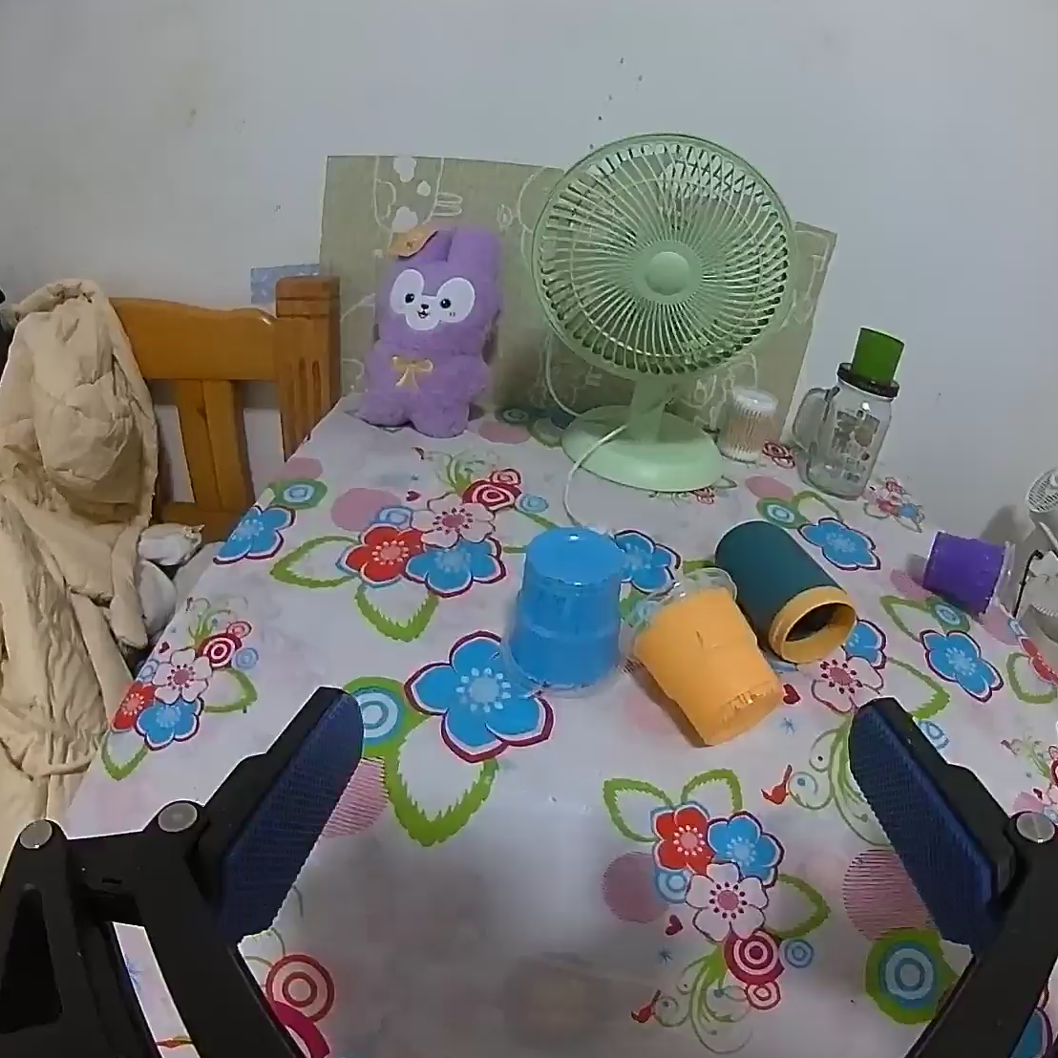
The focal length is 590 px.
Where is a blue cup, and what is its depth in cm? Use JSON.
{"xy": [565, 623], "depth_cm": 31.0}
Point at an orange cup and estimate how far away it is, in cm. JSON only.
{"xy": [698, 644], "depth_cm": 30.7}
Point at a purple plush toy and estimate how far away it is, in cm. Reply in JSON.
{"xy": [438, 299], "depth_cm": 54.8}
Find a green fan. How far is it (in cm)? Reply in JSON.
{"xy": [661, 243], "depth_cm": 41.2}
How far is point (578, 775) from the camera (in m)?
0.29
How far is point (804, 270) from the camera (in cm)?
62.9
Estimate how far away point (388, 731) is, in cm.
28.9
